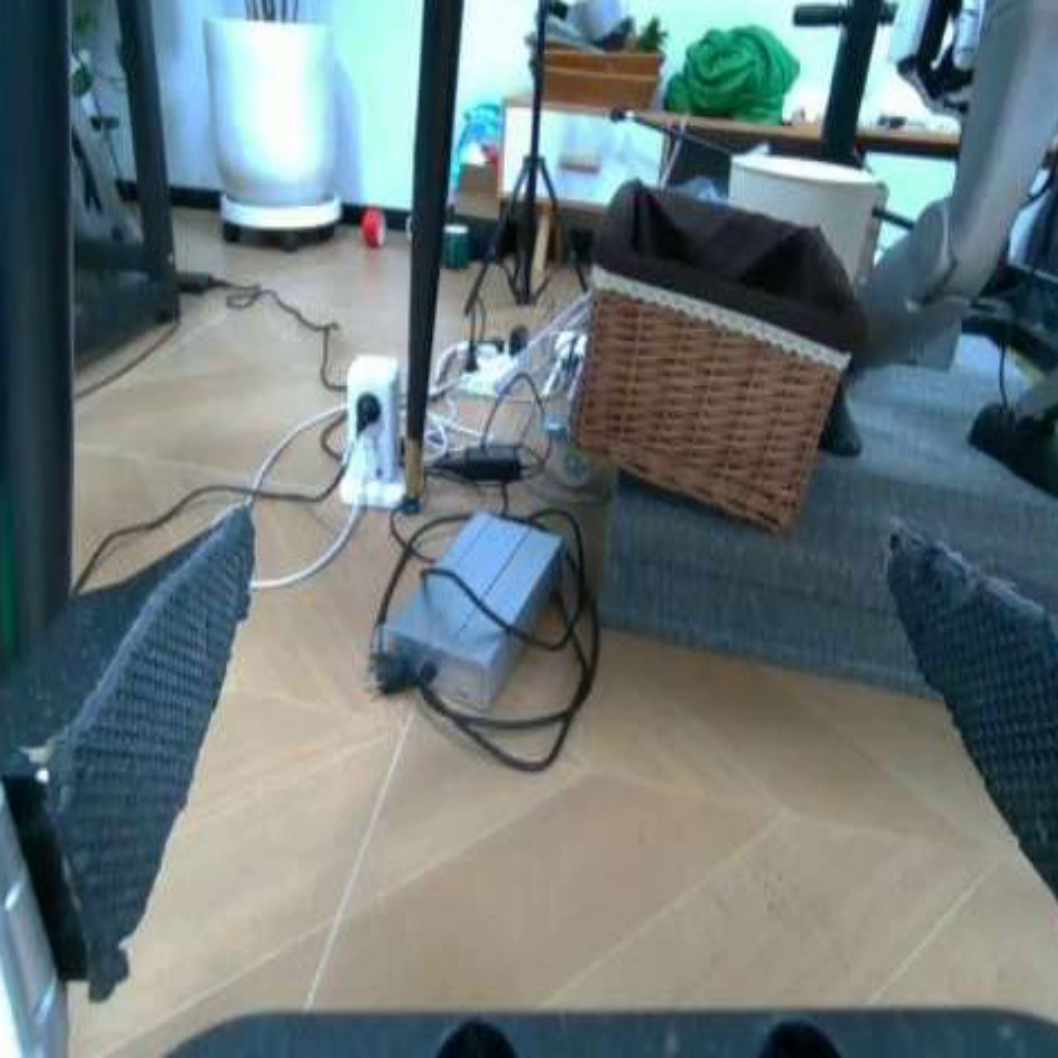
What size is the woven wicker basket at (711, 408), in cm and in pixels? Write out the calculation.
Real size ~ 27.9 cm
Edges: (585, 368), (816, 441)
Size in pixels = sqrt((816 - 585)**2 + (441 - 368)**2) = 242 px
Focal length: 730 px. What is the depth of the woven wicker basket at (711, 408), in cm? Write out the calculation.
Distance = focal length * real size / size in pixels = 730 * 27.9 / 242 = 84.2 cm
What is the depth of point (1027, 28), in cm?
76.5
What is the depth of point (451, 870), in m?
0.652
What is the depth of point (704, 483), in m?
0.901
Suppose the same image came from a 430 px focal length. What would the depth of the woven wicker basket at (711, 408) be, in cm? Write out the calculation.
Distance = focal length * real size / size in pixels = 430 * 27.9 / 242 = 49.6 cm
